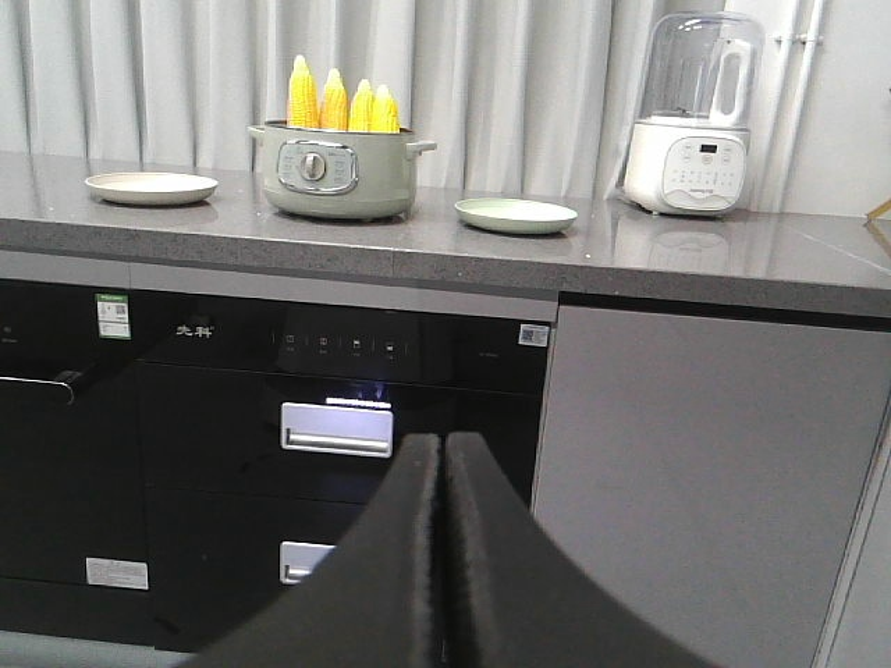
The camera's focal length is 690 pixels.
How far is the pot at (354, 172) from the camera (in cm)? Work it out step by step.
Actual size ≈ 23.8 cm
Edges: (261, 167), (415, 176)
Size in pixels = sqrt((415 - 261)^2 + (176 - 167)^2) = 154 px
Depth = focal length * actual size / size in pixels = 690 * 23.8 / 154 = 106.6 cm
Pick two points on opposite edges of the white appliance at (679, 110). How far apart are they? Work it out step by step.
Actual size ≈ 22.2 cm
Edges: (641, 106), (747, 119)
Size in pixels = sqrt((747 - 641)^2 + (119 - 106)^2) = 107 px
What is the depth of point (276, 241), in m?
0.93
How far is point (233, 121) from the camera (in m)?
1.53
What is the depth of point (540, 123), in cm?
150.1
